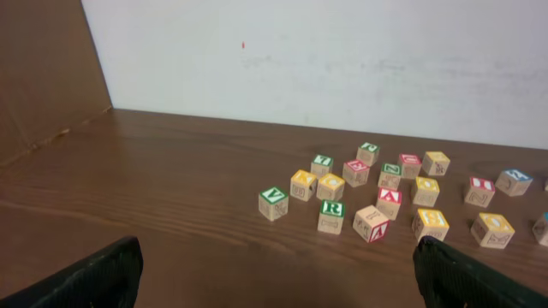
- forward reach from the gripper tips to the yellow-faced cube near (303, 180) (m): 0.279
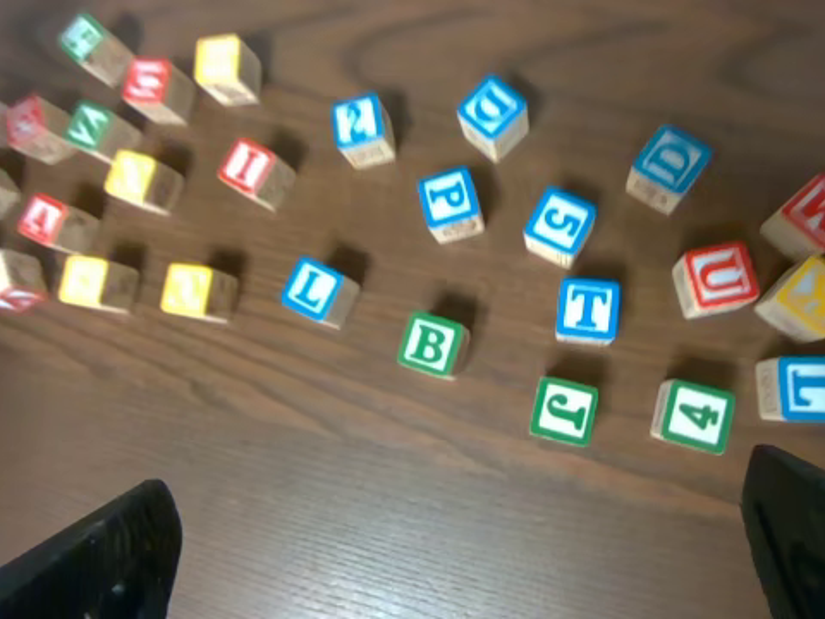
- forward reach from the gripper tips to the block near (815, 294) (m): 0.177
